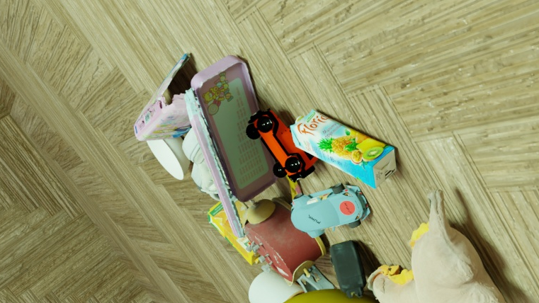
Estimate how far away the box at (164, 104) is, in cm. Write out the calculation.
Edge pixels: (183, 55), (182, 135)
Real span ≈ 12.4 cm
Apparent span = sqrt((183 - 182)^2 + (135 - 55)^2) = 80 px
Focal length ≈ 650 px
Depth = focal length * real span / apparent span = 650 * 12.4 / 80 = 100.8 cm
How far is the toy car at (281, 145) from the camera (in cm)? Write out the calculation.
Edge pixels: (251, 116), (306, 176)
Real span ≈ 10.1 cm
Apparent span = sqrt((306 - 251)^2 + (176 - 116)^2) = 81 px
Depth = focal length * real span / apparent span = 650 * 10.1 / 81 = 81.0 cm
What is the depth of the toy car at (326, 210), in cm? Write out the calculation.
Edge pixels: (291, 222), (366, 199)
Real span ≈ 9.7 cm
Apparent span = sqrt((366 - 291)^2 + (222 - 199)^2) = 78 px
Depth = focal length * real span / apparent span = 650 * 9.7 / 78 = 80.8 cm
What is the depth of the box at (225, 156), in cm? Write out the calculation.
Edge pixels: (195, 74), (244, 235)
Real span ≈ 21.6 cm
Apparent span = sqrt((244 - 195)^2 + (235 - 74)^2) = 168 px
Depth = focal length * real span / apparent span = 650 * 21.6 / 168 = 83.6 cm
